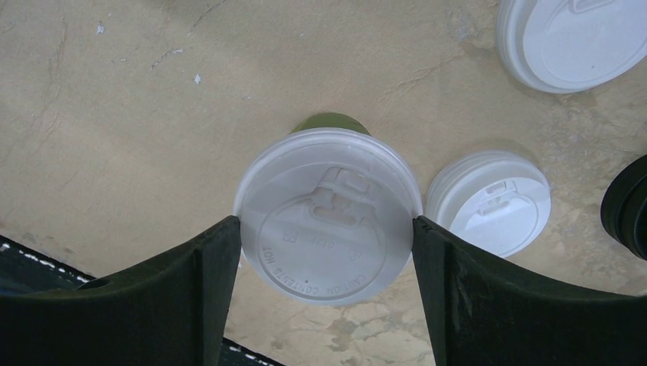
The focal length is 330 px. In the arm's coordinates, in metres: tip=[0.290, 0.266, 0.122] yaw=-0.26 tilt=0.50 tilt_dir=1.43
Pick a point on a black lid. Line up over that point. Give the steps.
Black lid: pixel (623, 213)
Where the gripper would land: (326, 222)
Gap right in the picture ≈ 0.213 m
Gap up in the picture ≈ -0.039 m, after correcting for the viewing angle (in raw pixels, the point is above the landing spot)
Picture right, in the arm's axes = (cos(yaw), sin(yaw)) = (cos(-0.26), sin(-0.26)) = (0.966, -0.257)
Picture up, in the arm's axes = (-sin(yaw), cos(yaw)) = (0.257, 0.966)
Move = gap right × picture right + gap up × picture up = 0.213 × (0.966, -0.257) + (-0.039) × (0.257, 0.966) = (0.196, -0.092) m
Goal = tip + move = (0.290, 0.266) + (0.196, -0.092) = (0.486, 0.174) m
Length of the move = √(0.196² + (-0.092)²) = 0.217 m
Lined up already (within 0.02 m)? 0.217 ≥ 0.02, so no
